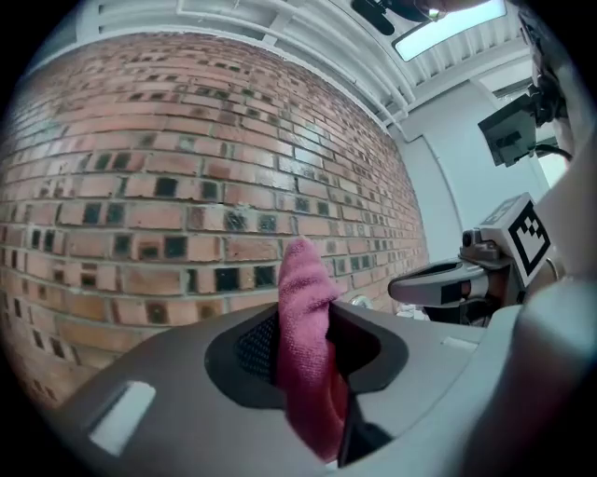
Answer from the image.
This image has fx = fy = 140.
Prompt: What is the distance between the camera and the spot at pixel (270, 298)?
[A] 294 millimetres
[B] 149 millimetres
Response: [A]

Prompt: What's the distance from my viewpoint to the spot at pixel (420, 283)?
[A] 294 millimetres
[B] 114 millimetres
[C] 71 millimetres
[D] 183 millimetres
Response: [B]

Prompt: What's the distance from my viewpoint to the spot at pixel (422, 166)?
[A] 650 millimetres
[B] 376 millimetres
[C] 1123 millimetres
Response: [C]

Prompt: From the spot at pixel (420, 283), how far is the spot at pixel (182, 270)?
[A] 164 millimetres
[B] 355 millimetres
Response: [B]

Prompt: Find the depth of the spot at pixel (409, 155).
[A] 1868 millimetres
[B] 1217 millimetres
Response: [B]

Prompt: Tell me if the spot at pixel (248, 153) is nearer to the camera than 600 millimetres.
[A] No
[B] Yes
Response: [B]

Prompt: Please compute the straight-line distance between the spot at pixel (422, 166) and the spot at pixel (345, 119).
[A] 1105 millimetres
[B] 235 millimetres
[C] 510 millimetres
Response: [A]

